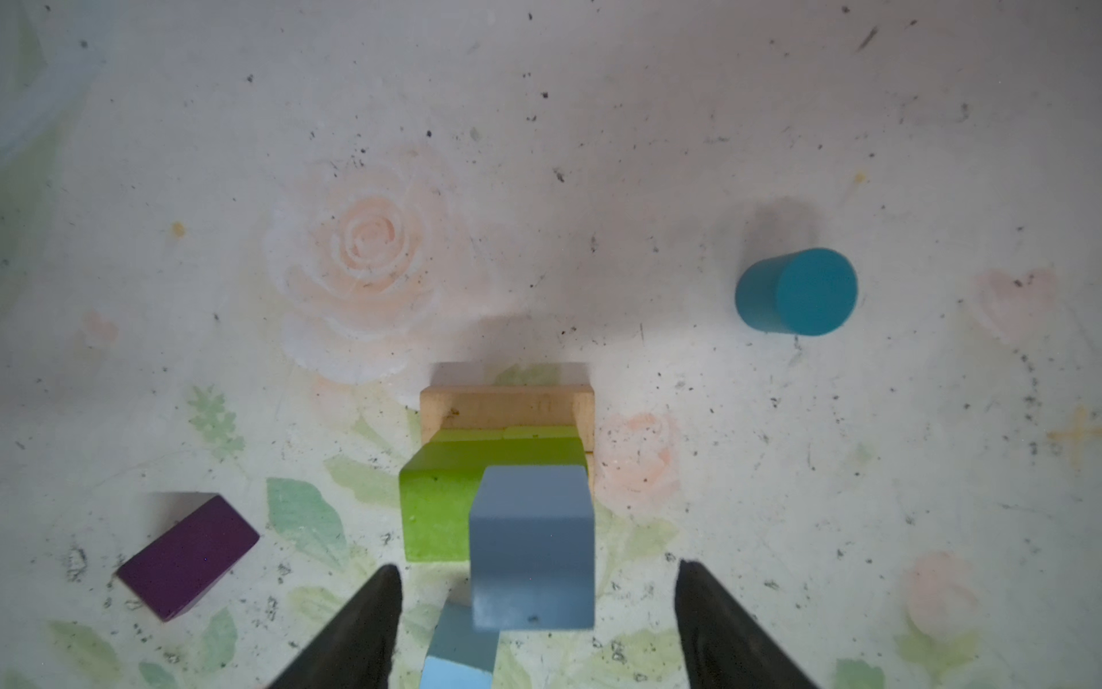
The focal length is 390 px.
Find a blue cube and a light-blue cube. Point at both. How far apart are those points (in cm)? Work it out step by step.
Blue cube: pixel (534, 503), depth ≈ 9.7 cm
Light-blue cube: pixel (461, 658), depth ≈ 16.7 cm
Difference across the image ≈ 9.2 cm
Depth difference = 16.7 − 9.7 = 7.0 cm
Total distance = √(difference across the image² + depth difference²) = √(9.2² + 7.0²) = 11.6 cm
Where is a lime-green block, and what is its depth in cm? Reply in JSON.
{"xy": [442, 475], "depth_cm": 12.2}
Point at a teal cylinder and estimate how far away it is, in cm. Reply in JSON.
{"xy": [798, 290], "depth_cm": 14.0}
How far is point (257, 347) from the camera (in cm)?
17.9
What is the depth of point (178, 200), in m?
0.171
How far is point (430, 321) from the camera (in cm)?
17.5
